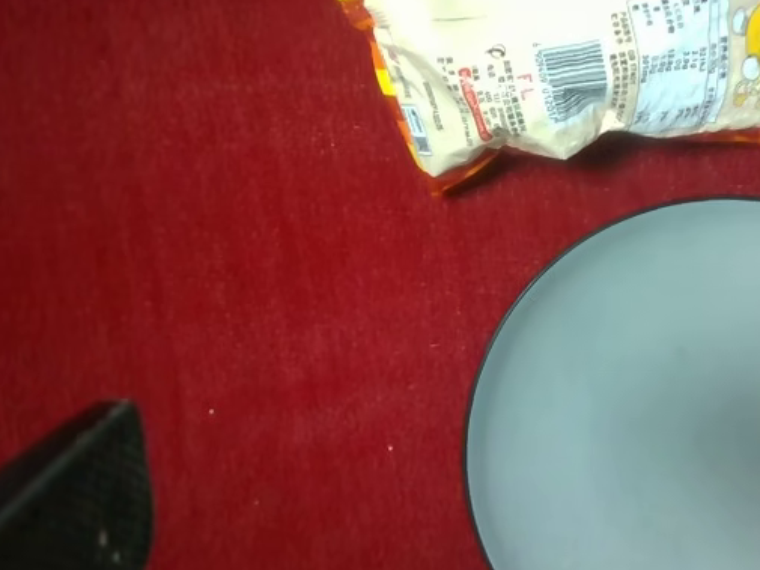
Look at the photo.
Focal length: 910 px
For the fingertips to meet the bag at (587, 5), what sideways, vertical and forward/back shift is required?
4.2 centimetres right, 2.0 centimetres up, 25.4 centimetres forward.
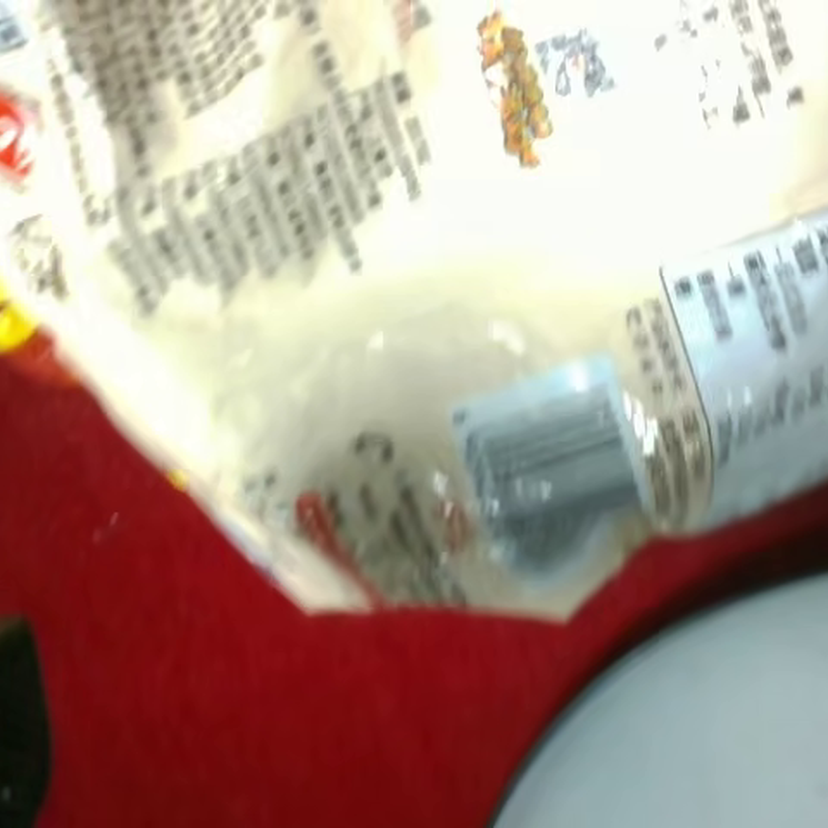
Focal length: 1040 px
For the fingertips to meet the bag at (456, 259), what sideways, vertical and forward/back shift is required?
0.2 centimetres left, 3.4 centimetres up, 6.2 centimetres forward.
